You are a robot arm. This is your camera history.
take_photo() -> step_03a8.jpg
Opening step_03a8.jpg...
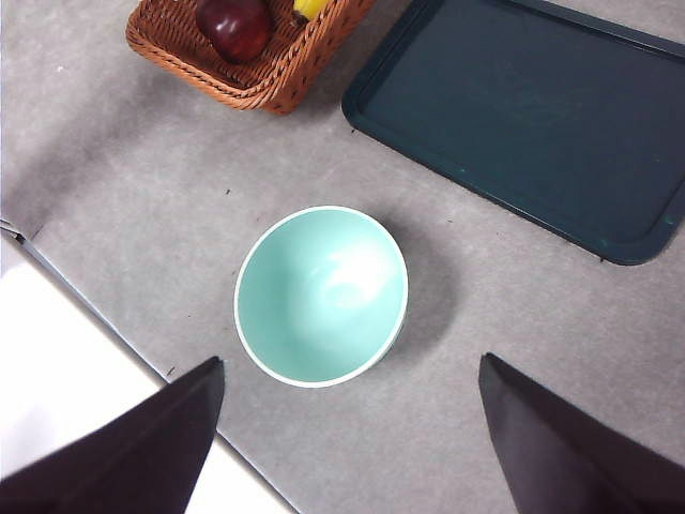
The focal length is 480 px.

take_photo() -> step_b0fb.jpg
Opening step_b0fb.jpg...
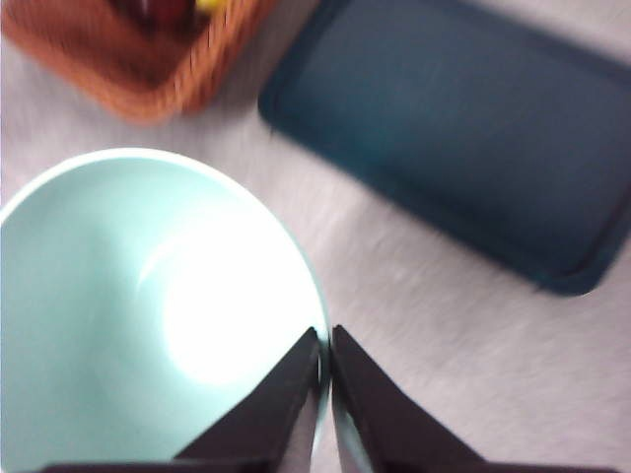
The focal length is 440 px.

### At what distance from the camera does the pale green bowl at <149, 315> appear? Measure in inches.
Depth: 7.0in.

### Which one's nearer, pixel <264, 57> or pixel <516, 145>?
That would be pixel <516, 145>.

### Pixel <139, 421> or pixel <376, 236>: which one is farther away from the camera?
I think pixel <376, 236>.

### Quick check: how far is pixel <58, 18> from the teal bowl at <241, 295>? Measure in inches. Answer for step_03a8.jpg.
Estimated: 19.4in.

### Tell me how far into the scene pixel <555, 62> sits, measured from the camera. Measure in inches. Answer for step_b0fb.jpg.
11.9in, roughly.

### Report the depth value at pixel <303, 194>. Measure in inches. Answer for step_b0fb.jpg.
12.9in or so.

